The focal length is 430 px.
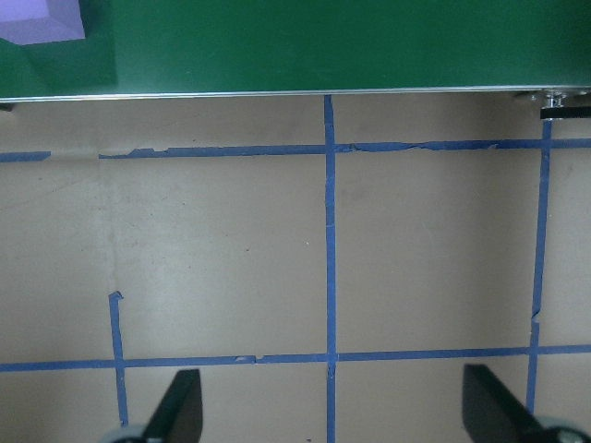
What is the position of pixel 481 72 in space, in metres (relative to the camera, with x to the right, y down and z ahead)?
(0.165, -0.135, 0.387)

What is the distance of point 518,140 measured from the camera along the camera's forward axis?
469 mm

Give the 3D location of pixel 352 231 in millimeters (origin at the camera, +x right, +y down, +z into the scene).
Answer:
(59, 12, 479)

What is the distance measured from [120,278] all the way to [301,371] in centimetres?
23.4

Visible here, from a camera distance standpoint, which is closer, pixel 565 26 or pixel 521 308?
pixel 565 26

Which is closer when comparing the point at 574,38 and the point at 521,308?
the point at 574,38

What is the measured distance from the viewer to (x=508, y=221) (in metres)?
0.482

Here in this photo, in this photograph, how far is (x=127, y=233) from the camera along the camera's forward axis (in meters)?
0.474

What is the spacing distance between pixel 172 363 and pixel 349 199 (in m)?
0.279

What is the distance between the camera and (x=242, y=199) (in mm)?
471

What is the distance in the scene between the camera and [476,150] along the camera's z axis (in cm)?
47.0

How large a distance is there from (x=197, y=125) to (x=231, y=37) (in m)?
0.112

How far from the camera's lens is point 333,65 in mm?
383

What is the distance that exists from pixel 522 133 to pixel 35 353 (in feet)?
1.981

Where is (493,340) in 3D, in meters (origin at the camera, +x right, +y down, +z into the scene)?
(0.228, 0.140, 0.501)

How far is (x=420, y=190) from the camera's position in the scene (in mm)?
474

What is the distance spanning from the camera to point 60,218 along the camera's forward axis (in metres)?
0.470

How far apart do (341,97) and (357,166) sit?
0.076m

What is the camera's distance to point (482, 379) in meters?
0.133

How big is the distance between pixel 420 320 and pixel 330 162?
0.211 m
